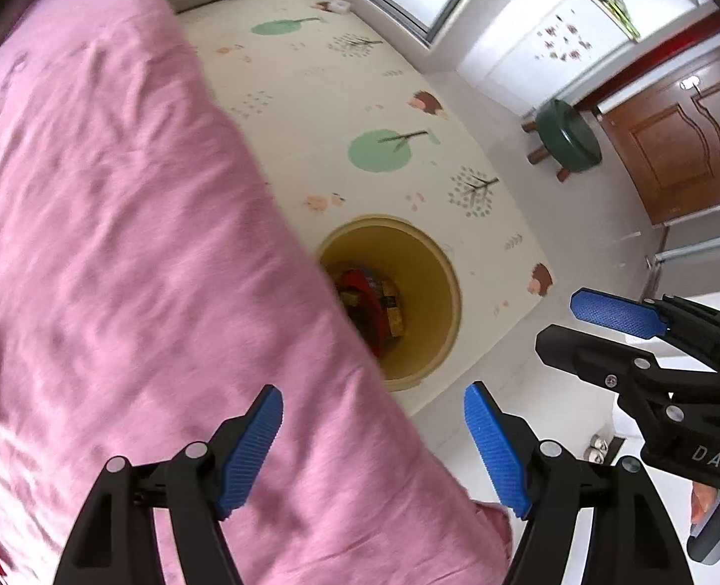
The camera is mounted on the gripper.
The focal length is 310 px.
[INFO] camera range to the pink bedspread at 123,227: 18.1 centimetres
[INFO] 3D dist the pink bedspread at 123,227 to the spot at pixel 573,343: 29.1 centimetres
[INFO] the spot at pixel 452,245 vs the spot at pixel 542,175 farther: the spot at pixel 542,175
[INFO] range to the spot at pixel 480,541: 20.9 centimetres
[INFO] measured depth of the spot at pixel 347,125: 84.5 centimetres
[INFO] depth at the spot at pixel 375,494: 18.9 centimetres
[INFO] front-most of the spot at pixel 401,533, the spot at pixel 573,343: the spot at pixel 573,343
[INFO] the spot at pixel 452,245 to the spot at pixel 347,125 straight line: 48.8 centimetres
